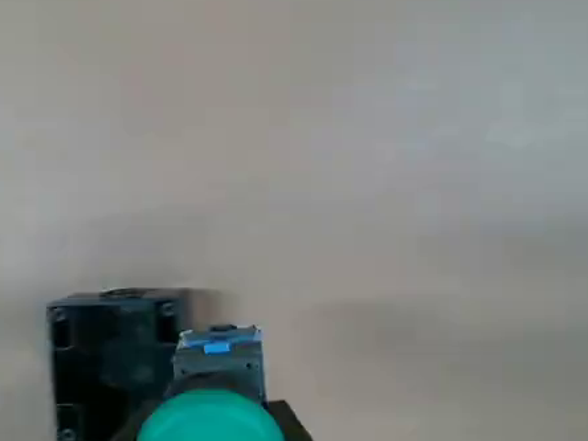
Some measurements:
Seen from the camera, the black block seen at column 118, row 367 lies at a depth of 10.0 inches.
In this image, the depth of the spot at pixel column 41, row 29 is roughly 11.0 inches.
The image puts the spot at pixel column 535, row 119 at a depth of 11.5 inches.
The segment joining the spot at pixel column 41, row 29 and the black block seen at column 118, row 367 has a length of 7.6 inches.
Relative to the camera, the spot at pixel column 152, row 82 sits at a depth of 11.2 inches.
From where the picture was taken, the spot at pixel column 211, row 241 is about 11.2 inches away.
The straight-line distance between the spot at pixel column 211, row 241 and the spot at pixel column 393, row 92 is 5.1 inches.
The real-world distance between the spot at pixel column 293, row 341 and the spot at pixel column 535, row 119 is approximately 7.1 inches.
